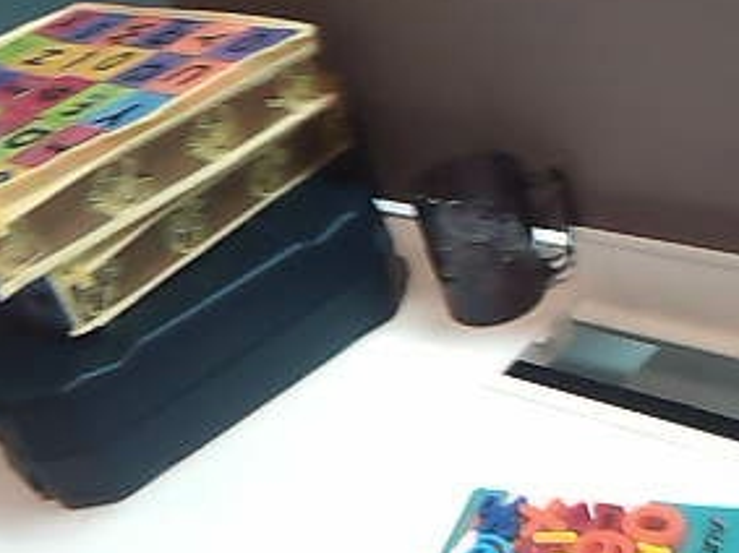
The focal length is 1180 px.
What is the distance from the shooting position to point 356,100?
0.906m

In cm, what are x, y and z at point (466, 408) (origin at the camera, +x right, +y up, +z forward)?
(6.0, -8.2, 74.0)

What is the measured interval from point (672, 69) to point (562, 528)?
272 mm

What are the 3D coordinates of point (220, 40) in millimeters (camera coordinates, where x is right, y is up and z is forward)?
(-105, 168, 865)

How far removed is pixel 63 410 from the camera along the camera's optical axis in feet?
2.423

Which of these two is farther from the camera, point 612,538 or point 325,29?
point 325,29

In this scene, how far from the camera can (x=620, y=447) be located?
2.175 feet

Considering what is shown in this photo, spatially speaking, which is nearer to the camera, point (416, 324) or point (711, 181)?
point (711, 181)

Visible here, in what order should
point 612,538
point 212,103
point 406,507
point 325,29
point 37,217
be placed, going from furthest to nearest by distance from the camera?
point 325,29 > point 212,103 > point 37,217 > point 406,507 > point 612,538

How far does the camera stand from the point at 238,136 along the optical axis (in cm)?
82.3

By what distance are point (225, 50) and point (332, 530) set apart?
346 millimetres

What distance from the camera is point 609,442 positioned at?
671 millimetres

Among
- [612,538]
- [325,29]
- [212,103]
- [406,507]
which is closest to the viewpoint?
[612,538]

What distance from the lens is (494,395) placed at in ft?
2.433

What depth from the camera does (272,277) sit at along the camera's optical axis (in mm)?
790

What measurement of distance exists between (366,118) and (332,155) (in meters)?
0.040

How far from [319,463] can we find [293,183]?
0.227 m

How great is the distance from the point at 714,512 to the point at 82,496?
393mm

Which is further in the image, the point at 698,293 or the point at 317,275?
the point at 317,275

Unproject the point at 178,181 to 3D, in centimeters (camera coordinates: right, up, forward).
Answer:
(-12.2, 6.3, 80.0)

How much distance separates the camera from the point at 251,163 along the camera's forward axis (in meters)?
0.845

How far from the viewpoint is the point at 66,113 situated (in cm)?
82.2

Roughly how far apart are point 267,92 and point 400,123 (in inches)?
4.25
